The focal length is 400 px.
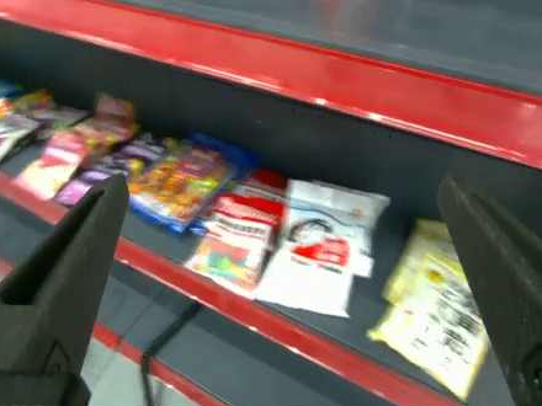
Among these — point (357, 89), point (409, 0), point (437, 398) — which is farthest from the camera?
point (437, 398)

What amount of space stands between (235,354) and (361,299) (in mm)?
466

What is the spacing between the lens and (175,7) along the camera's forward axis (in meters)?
0.354

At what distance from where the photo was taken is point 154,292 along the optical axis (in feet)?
3.522

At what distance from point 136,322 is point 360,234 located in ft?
2.183

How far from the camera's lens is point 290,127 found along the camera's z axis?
758mm

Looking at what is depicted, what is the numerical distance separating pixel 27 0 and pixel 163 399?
916mm

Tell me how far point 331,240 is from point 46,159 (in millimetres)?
613

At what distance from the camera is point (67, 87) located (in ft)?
3.333

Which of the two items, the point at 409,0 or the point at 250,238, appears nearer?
the point at 409,0

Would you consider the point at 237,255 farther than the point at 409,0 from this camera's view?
Yes

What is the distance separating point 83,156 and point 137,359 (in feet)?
1.724

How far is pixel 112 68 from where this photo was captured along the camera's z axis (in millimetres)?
886

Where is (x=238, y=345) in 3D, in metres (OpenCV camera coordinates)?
(-0.081, 0.350, 0.986)

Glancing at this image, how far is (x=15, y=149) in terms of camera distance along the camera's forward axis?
0.874 metres

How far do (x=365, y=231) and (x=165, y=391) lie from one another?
2.232 ft

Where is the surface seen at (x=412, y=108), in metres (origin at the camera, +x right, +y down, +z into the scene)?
(0.097, -0.065, 0.284)

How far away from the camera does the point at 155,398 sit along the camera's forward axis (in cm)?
99.1

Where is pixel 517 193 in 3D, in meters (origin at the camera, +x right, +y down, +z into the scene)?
(0.379, -0.014, 0.638)

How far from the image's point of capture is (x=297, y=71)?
1.013 ft

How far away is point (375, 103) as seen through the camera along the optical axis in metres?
0.292

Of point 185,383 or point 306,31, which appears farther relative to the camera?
point 185,383

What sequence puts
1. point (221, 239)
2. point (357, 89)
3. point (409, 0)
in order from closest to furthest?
point (357, 89) → point (409, 0) → point (221, 239)
